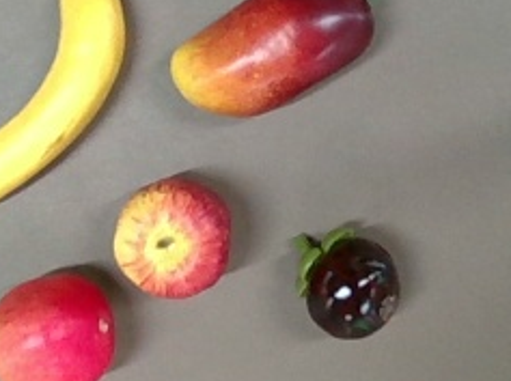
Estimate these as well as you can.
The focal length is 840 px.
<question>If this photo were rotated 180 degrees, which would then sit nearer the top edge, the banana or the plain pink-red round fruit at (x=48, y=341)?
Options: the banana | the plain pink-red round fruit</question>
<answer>the plain pink-red round fruit</answer>
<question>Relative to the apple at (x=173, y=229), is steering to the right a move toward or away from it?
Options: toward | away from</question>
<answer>away from</answer>
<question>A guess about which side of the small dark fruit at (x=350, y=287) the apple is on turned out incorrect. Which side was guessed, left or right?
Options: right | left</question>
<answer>right</answer>
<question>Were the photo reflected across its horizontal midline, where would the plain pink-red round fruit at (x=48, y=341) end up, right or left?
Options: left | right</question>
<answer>left</answer>
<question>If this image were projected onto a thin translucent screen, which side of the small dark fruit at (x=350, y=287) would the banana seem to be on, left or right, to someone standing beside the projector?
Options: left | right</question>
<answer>left</answer>
